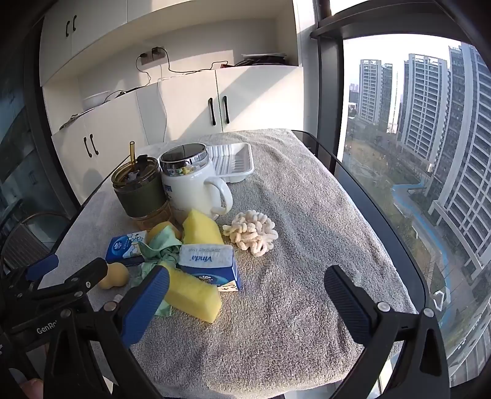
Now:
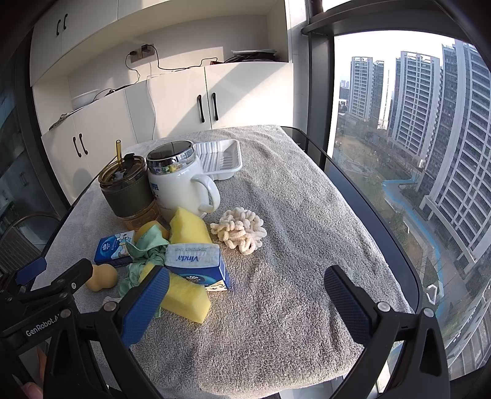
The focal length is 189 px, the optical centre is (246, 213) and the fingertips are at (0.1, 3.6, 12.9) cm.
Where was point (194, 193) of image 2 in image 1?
[207, 195]
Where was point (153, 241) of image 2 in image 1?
[166, 241]
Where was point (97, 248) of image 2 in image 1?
[109, 247]
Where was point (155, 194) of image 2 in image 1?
[168, 195]
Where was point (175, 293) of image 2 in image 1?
[187, 292]
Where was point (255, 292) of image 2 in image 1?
[266, 294]
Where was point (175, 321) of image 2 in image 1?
[185, 320]
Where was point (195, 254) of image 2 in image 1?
[208, 255]
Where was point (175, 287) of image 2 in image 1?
[188, 286]
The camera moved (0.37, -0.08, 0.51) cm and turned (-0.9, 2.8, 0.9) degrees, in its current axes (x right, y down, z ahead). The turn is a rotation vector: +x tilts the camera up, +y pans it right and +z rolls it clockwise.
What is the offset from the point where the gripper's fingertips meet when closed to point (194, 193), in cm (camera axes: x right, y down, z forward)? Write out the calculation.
In image 1: (207, 195)
Lens distortion: small
Corrected for the turn = (207, 195) rotated by (0.9, -2.8, -0.9) degrees = (197, 192)
Disparity in x = 197 - 194 = 3 px, too small to triangulate
Estimated depth ~ 26.8 cm
Right of the camera ~ -7.6 cm
Down from the camera ~ -2.9 cm
From the fingertips = (right, down, depth) - fingertips = (-7.6, -2.9, 26.8) - (0.1, 3.6, 12.9) = (-7.7, -6.5, 13.9) cm
Between the fingers? no
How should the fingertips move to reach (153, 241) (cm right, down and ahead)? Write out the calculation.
In image 1: (166, 241)
Lens distortion: small
Corrected for the turn = (166, 241) rotated by (0.9, -2.8, -0.9) degrees = (156, 240)
Disparity in x = 156 - 153 = 3 px, too small to triangulate
Estimated depth ~ 19.6 cm
Right of the camera ~ -10.6 cm
Down from the camera ~ 3.3 cm
From the fingertips = (right, down, depth) - fingertips = (-10.6, 3.3, 19.6) - (0.1, 3.6, 12.9) = (-10.7, -0.3, 6.7) cm
Between the fingers? no
